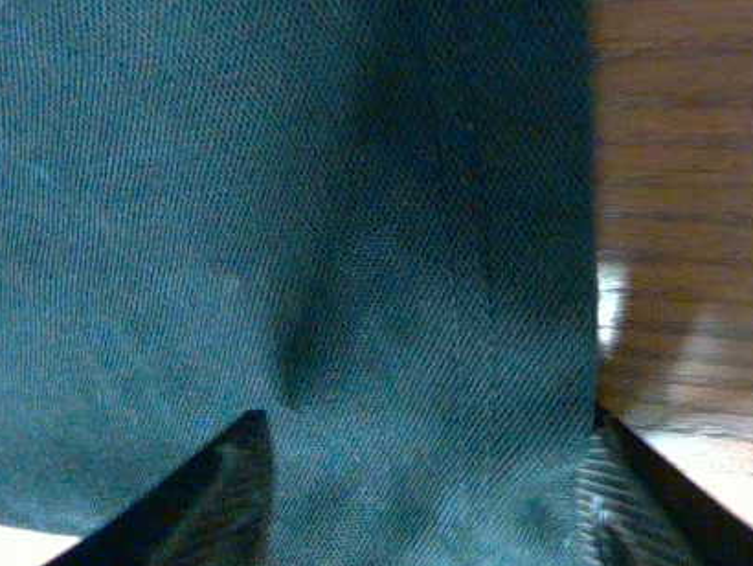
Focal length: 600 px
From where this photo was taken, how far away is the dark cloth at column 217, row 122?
~8.3 cm.
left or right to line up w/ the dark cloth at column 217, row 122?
Left.
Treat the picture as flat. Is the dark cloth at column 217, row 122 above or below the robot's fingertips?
Above.
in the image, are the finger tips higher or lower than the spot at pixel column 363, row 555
Higher.
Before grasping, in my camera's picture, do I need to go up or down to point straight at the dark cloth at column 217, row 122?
Up.
